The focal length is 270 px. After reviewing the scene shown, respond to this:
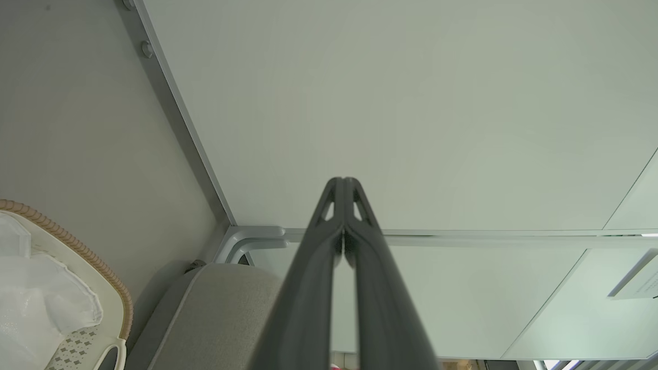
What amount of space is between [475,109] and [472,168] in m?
0.159

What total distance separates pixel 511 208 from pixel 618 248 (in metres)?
0.394

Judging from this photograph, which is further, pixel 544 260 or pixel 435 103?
pixel 544 260

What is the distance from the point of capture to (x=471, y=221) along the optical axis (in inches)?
30.51

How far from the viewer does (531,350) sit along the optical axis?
3.676 feet

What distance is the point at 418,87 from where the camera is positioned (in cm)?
59.4

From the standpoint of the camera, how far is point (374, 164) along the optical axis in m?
0.719

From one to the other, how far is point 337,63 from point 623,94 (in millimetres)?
613

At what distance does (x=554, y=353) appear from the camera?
1105 mm

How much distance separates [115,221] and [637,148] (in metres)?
1.196

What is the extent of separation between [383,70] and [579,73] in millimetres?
400

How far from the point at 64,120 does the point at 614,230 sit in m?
1.361

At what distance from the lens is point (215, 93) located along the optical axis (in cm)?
66.3

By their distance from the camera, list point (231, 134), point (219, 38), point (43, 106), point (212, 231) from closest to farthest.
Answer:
point (43, 106) < point (219, 38) < point (231, 134) < point (212, 231)

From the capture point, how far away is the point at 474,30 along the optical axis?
0.516 meters

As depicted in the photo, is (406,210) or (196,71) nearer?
(196,71)

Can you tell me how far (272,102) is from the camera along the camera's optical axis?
2.170ft

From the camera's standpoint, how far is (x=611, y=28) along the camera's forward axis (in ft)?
1.543

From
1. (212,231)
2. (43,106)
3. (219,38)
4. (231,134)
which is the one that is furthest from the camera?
(212,231)

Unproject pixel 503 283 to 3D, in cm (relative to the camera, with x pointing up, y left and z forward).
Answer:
(-33.8, -60.2, 89.3)

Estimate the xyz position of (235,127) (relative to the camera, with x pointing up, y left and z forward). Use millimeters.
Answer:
(149, 241, 708)

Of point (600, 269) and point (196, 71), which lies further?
point (600, 269)

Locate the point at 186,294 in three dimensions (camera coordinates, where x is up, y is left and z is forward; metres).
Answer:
(-0.283, 0.367, 0.690)
